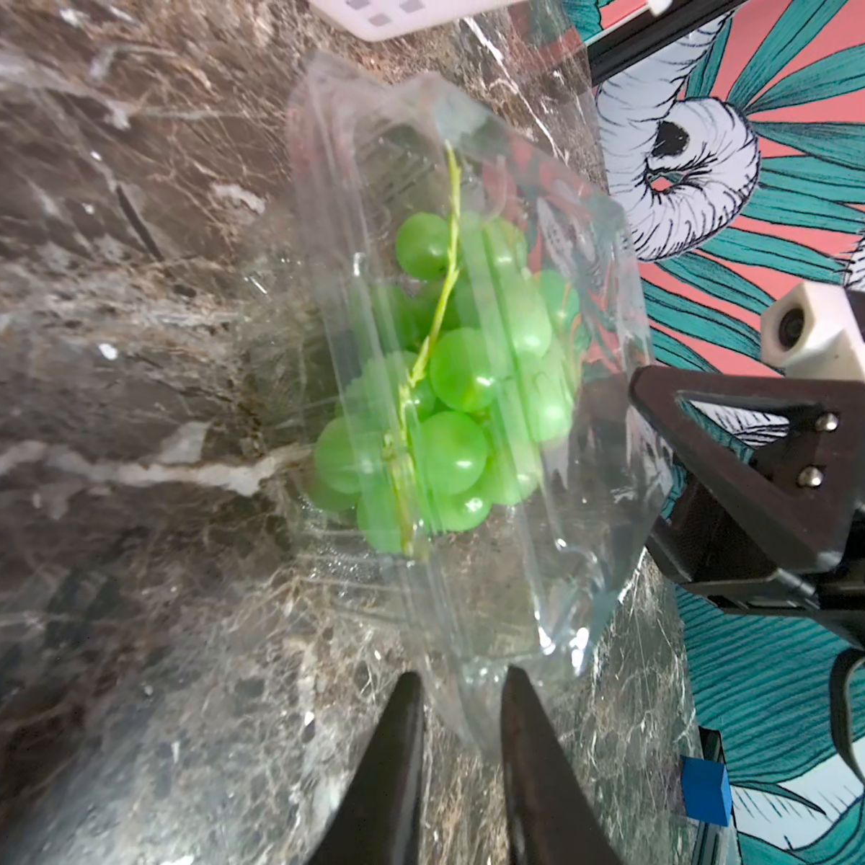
What about the small blue cube, within 60 centimetres of the jaw tips? Yes or no?

Yes.

